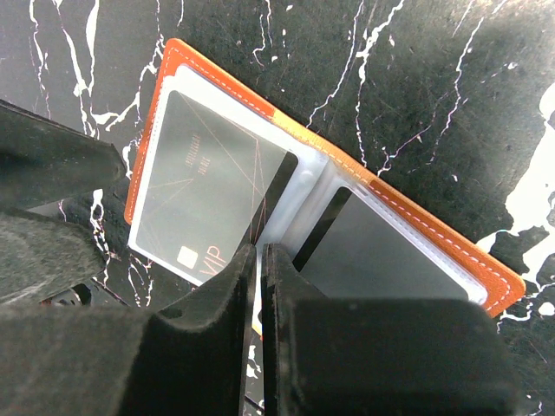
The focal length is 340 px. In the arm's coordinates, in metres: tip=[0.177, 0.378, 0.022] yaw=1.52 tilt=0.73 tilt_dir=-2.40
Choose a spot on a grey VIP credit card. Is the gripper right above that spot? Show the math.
Grey VIP credit card: at (218, 181)
Spot straight below the gripper: (259, 249)
Gap right in the image ≈ -0.014 m
Gap up in the image ≈ 0.031 m
Image right, in the arm's axes = (cos(yaw), sin(yaw)) = (cos(1.52), sin(1.52)) = (0.051, 0.999)
Image up, in the arm's axes = (-sin(yaw), cos(yaw)) = (-0.999, 0.051)
Move = gap right × image right + gap up × image up = -0.014 × (0.051, 0.999) + 0.031 × (-0.999, 0.051) = (-0.032, -0.012) m
Target = tip + move = (0.177, 0.378) + (-0.032, -0.012) = (0.145, 0.366) m
Length of the move = √((-0.032)² + (-0.012)²) = 0.034 m
Lined up (within 0.02 m)? 0.034 ≥ 0.02, so no
